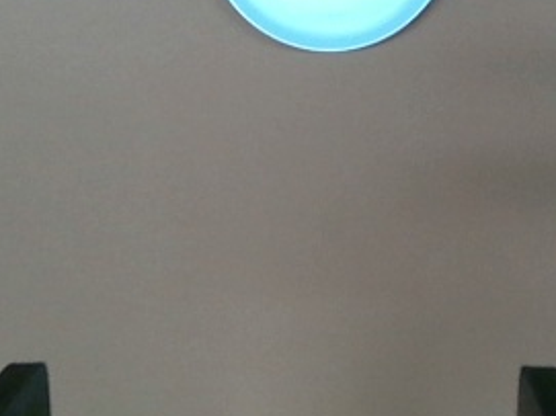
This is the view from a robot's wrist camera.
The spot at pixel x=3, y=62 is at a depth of 64 cm.
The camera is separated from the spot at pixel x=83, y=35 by 62 cm.
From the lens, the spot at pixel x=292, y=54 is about 61 cm away.
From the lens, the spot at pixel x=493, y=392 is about 68 cm away.
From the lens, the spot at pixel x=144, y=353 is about 70 cm away.
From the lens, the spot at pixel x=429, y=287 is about 66 cm away.
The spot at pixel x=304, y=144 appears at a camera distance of 63 cm.
